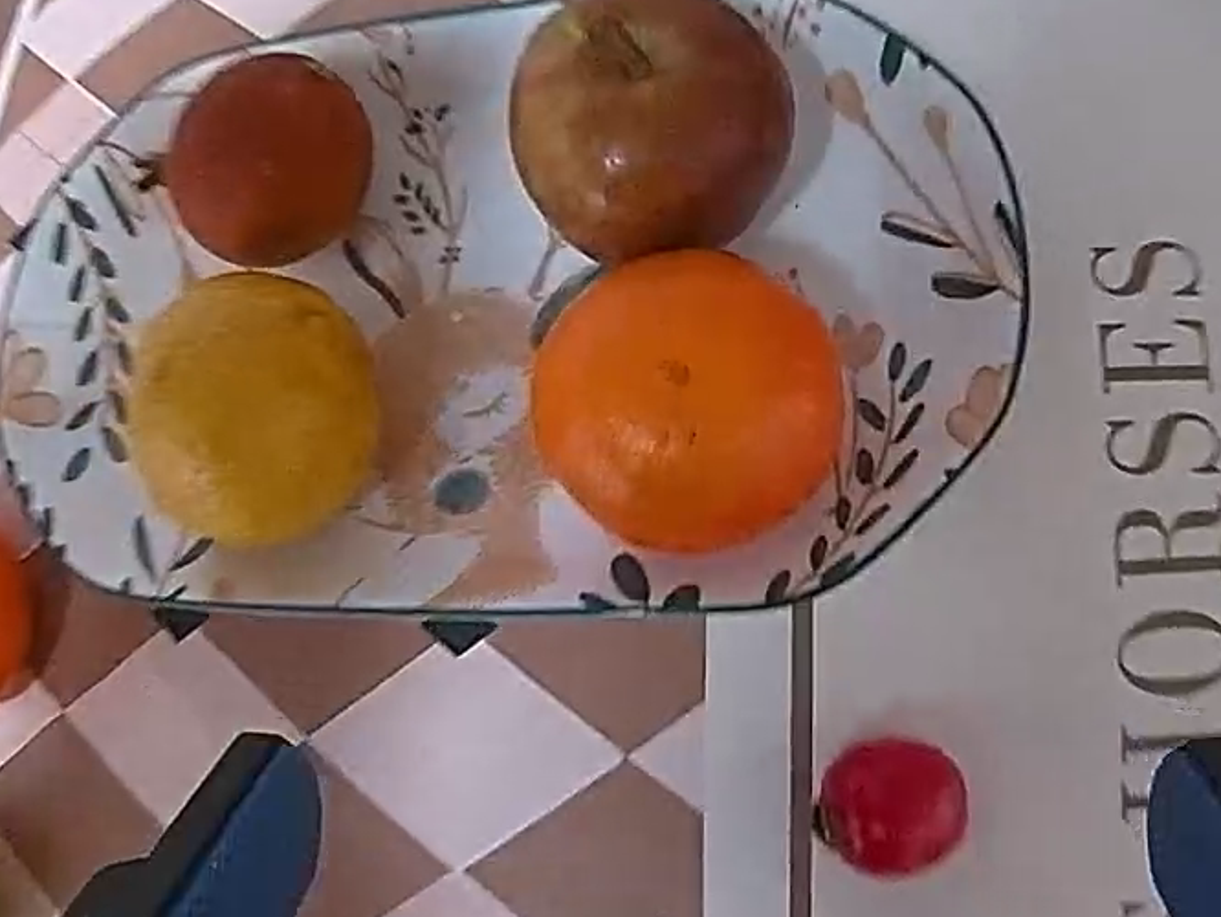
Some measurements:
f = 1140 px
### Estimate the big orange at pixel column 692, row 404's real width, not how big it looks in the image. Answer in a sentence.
I'd say 2.4 inches.

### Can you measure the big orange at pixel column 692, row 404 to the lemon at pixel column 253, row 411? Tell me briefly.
About 3.7 inches.

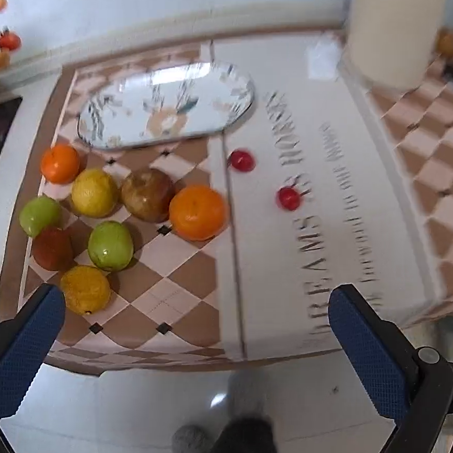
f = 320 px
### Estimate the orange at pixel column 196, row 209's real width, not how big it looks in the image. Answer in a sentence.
I'd say 2.5 inches.

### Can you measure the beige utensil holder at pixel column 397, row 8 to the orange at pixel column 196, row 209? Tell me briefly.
About 16.0 inches.

